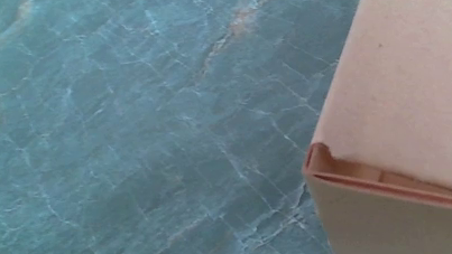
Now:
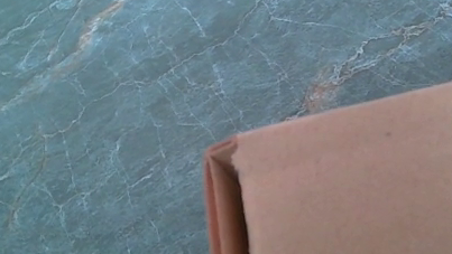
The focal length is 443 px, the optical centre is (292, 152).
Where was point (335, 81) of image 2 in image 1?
[254, 6]
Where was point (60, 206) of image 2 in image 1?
[23, 149]
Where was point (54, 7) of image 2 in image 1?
out of view
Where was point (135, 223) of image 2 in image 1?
[94, 149]
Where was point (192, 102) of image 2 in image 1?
[131, 44]
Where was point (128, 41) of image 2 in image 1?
[65, 4]
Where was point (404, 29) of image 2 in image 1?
out of view
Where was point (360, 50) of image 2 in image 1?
out of view
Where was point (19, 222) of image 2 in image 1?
out of view
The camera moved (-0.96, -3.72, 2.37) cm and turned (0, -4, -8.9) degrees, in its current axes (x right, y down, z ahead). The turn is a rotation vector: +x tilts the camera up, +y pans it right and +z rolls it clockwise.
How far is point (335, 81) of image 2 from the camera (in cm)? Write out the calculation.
Match in image 1: (254, 6)
Lens distortion: small
Without the rotation = (254, 6) rotated by (0, 4, 8.9) degrees = (308, 5)
Disparity in y = 5 − 81 = -76 px
Pixels from centre = 5 − 152 = -147 px
Depth = (focal length × move down − pixels from centre × move ahead) / disparity = (443 × (-3.72) − (-147) × 2.37) / (-76) = (-1647.96 − (-348.39)) / (-76) = -1299.57 / (-76) = 17.1 cm
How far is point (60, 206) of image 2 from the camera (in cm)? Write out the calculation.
Match in image 1: (23, 149)
Lens distortion: small
Without the rotation = (23, 149) rotated by (0, 4, 8.9) degrees = (67, 111)
Disparity in y = 111 − 206 = -95 px
Pixels from centre = 111 − 152 = -41 px
Depth = (focal length × move down − pixels from centre × move ahead) / disparity = (443 × (-3.72) − (-41) × 2.37) / (-95) = (-1647.96 − (-97.17)) / (-95) = -1550.79 / (-95) = 16.3 cm
